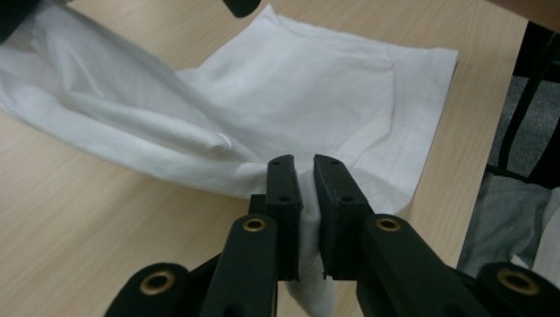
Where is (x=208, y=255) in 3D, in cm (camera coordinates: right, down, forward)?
(-4.7, 6.4, 18.8)

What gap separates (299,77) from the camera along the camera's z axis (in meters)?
0.293

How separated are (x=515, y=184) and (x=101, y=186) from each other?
441 mm

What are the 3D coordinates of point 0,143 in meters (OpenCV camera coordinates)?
(-0.258, -0.014, 0.264)

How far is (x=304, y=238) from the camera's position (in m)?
0.088

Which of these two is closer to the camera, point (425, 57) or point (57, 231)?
point (57, 231)

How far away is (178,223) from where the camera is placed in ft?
0.669

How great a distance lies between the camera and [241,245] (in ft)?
0.210

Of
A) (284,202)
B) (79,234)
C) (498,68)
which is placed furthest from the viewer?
(498,68)

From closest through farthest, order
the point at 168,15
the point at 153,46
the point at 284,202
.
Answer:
1. the point at 284,202
2. the point at 153,46
3. the point at 168,15

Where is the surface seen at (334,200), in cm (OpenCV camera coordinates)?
(1.5, 1.2, 8.0)

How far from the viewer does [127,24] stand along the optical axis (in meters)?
0.398

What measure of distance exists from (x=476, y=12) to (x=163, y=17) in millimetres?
417

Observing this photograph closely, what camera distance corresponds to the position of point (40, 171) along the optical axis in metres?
0.239

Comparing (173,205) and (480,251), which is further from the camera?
(480,251)

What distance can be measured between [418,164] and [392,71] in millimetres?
112

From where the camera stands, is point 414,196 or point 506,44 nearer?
point 414,196

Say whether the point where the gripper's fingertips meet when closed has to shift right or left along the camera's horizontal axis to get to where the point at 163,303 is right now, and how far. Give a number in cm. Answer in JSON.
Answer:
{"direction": "left", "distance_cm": 3.1}

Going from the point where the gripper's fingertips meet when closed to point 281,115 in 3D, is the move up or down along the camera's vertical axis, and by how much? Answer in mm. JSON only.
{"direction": "up", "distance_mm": 47}

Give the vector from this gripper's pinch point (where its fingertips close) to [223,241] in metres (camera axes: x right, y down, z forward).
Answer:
(-0.048, 0.048, 0.081)

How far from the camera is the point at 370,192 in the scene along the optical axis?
20.7 centimetres

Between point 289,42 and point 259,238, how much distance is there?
1.008 ft

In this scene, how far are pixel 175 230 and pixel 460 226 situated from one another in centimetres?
19.9

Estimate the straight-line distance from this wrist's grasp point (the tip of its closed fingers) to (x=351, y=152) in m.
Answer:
0.125

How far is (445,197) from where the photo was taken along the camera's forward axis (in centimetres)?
21.1

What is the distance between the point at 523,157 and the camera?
101.6cm

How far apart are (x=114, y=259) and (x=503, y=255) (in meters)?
0.360
